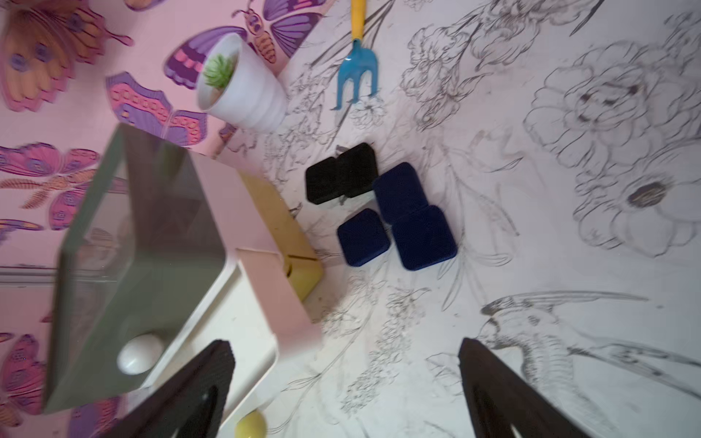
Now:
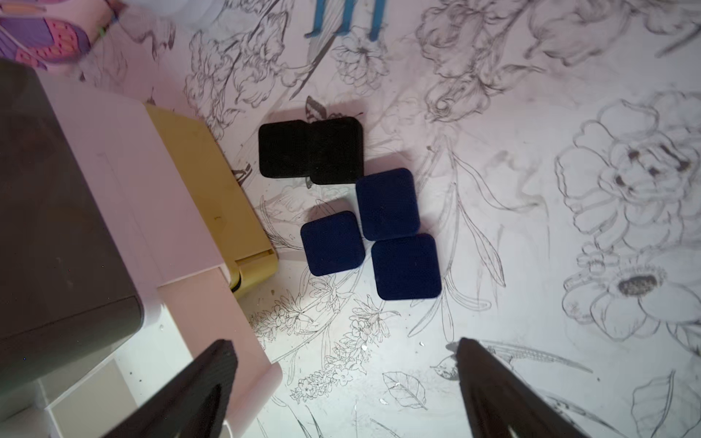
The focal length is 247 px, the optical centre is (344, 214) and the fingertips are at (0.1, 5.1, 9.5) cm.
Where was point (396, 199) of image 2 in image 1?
[403, 185]
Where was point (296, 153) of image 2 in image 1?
[329, 176]
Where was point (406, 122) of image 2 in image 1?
[404, 137]
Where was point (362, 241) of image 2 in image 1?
[386, 231]
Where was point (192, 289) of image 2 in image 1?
[258, 262]
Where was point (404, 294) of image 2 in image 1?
[426, 258]
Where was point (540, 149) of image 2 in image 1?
[508, 120]
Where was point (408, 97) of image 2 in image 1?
[402, 122]
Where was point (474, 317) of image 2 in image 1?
[499, 272]
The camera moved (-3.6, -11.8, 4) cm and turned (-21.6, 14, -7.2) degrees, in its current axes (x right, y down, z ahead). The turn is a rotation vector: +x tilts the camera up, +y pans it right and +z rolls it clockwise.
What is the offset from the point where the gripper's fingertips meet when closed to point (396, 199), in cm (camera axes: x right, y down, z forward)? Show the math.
Same point in image 1: (403, 185)
Lens distortion: small
Corrected for the turn = (403, 185) rotated by (21.6, -14, 7.2) degrees = (354, 88)
Disparity in y = 88 - 199 = -111 px
Pixels from centre = 88 - 214 = -126 px
Depth = (focal length * move down - pixels from centre * move ahead) / disparity = (247 * (-11.8) - (-126) * 4) / (-111) = (-2914.6 - (-504)) / (-111) = -2410.6 / (-111) = 21.7 cm
Right of the camera = (x - centre x) * depth / focal length = (396 - 344) * 21.7 / 247 = 4.6 cm
Down from the camera = (y - centre y) * depth / focal length = (199 - 214) * 21.7 / 247 = -1.3 cm
Offset = (right, down, depth) - fingertips = (4.6, -1.3, 21.7) - (0.1, 5.1, 9.5) = (4.5, -6.4, 12.2) cm
If I closed now, would that point be between the fingertips? no
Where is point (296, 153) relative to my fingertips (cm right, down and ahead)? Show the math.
Same point in image 1: (329, 176)
Lens distortion: small
Corrected for the turn = (329, 176) rotated by (21.6, -14, 7.2) degrees = (271, 58)
Disparity in y = 58 - 153 = -95 px
Pixels from centre = 58 - 214 = -156 px
Depth = (focal length * move down - pixels from centre * move ahead) / disparity = (247 * (-11.8) - (-156) * 4) / (-95) = (-2914.6 - (-624)) / (-95) = -2290.6 / (-95) = 24.1 cm
Right of the camera ≈ -4.7 cm
Down from the camera ≈ -5.6 cm
Offset = (right, down, depth) - fingertips = (-4.7, -5.6, 24.1) - (0.1, 5.1, 9.5) = (-4.8, -10.7, 14.6) cm
If I closed now, would that point be between the fingertips? no
